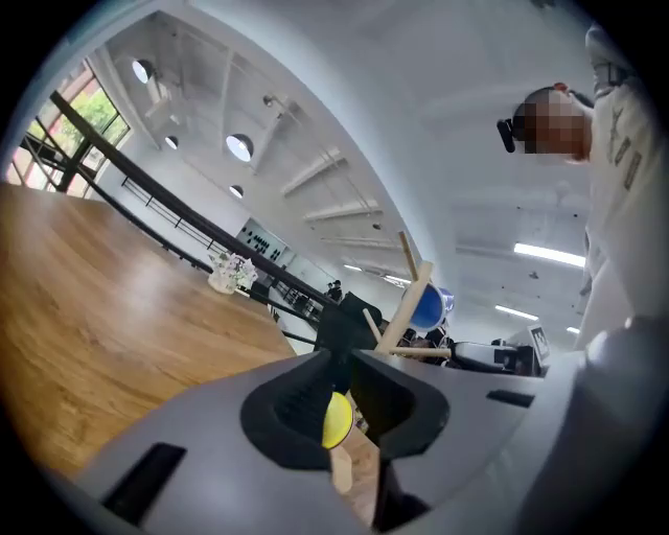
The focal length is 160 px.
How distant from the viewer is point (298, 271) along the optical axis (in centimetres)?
695.7

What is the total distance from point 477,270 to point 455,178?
8.207 ft

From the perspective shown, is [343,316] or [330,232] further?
[330,232]

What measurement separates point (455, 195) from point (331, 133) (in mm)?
2545

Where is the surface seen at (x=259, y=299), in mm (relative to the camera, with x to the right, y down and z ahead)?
(-521, 198, 988)

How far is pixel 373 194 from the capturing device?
1588 mm

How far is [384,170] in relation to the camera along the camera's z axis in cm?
137.5

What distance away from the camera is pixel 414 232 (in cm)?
189.2

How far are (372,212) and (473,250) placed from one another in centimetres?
254.3

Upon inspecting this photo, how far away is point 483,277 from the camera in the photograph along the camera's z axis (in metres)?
3.28

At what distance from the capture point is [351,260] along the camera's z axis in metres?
7.12

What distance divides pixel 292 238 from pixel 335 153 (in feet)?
15.26

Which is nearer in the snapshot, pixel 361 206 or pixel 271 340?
pixel 271 340

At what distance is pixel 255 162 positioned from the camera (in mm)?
4437

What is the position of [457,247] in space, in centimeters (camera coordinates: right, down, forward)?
(281.1, -53.7, 314.9)

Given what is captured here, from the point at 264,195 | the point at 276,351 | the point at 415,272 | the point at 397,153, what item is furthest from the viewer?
the point at 264,195

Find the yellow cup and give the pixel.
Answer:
(336, 418)

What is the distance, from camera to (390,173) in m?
1.44
